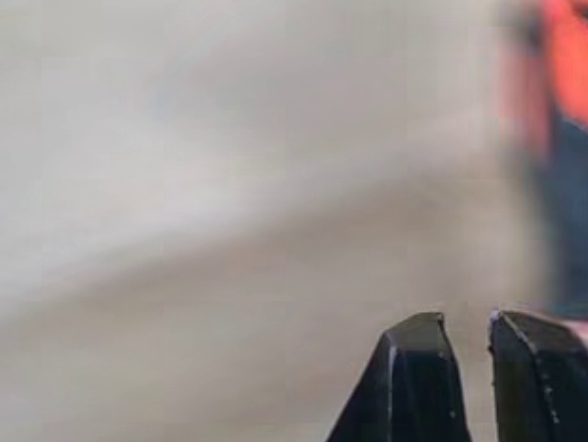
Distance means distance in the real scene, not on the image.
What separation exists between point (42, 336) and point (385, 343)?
14.6 centimetres

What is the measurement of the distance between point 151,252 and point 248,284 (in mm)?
28

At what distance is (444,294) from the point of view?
186 mm

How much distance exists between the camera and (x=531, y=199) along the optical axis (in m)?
0.186

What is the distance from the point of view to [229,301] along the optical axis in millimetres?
199

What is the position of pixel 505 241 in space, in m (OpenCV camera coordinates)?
(0.053, 0.005, 0.185)

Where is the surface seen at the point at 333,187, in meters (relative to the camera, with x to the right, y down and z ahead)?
(0.011, -0.009, 0.197)

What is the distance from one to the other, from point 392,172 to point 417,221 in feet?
0.048

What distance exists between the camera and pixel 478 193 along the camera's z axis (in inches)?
7.42

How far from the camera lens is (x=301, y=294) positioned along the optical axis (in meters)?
0.195

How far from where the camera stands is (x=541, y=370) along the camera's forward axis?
78mm

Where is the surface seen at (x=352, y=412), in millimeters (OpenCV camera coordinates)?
(6, 20, 77)

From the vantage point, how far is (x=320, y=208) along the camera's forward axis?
19.7 centimetres

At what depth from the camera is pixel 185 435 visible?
0.197m

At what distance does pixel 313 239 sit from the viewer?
7.74 inches

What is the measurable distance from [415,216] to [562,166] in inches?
1.56
